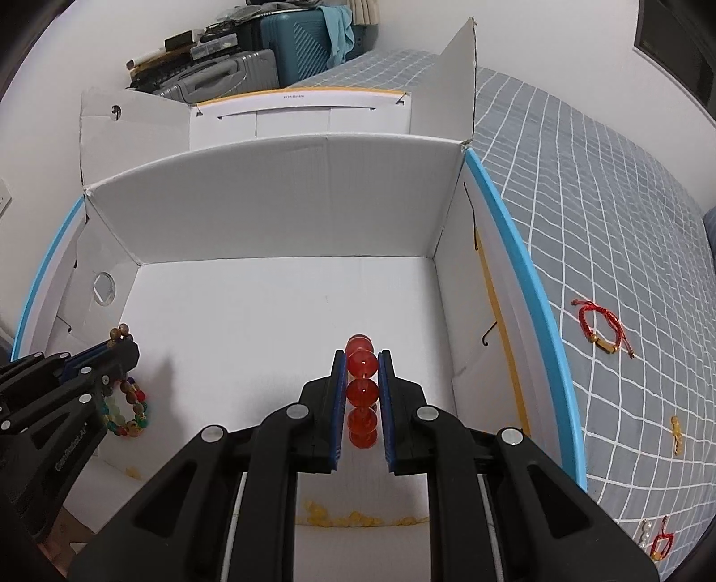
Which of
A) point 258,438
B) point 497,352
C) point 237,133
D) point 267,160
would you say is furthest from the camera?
point 237,133

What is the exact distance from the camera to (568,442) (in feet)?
0.21

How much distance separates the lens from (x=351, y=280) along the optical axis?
23.5 centimetres

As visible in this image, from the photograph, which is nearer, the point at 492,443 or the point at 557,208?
the point at 492,443

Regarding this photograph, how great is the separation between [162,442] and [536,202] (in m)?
0.52

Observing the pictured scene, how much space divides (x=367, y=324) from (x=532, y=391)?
5.48 inches

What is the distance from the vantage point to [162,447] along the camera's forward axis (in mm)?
149

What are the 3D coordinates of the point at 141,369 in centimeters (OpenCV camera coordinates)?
(-20.1, 7.0, 17.9)

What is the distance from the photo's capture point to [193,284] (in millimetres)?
228

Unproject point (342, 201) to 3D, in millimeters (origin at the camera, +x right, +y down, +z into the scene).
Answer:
(-17, -66, 196)

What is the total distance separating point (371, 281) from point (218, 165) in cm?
15.4

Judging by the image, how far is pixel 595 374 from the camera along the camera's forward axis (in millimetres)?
186

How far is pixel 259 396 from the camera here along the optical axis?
0.591ft

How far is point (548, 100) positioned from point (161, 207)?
1.04 metres

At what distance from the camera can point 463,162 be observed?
0.532 ft

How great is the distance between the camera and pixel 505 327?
0.12 meters

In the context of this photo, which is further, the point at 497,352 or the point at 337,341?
the point at 337,341
